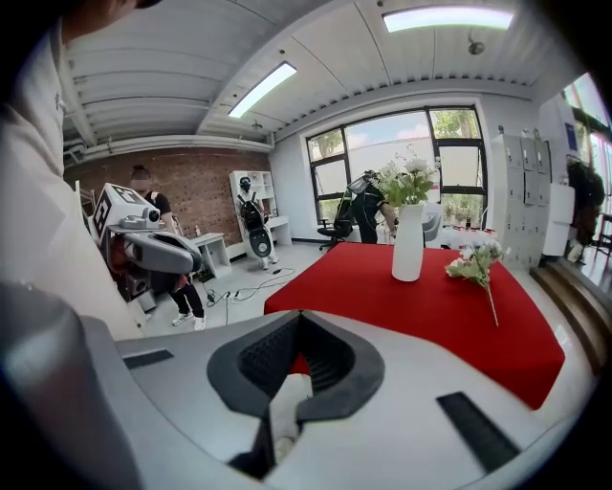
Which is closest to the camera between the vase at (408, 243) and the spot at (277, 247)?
vase at (408, 243)
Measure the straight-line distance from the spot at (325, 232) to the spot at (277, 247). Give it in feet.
5.1
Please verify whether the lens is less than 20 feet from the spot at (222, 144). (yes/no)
Yes.
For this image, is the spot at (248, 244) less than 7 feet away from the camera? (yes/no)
No.
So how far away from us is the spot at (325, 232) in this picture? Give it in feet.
9.0
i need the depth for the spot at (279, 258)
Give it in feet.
9.8
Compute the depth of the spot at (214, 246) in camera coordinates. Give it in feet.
8.8
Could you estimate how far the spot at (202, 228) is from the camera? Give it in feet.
8.5
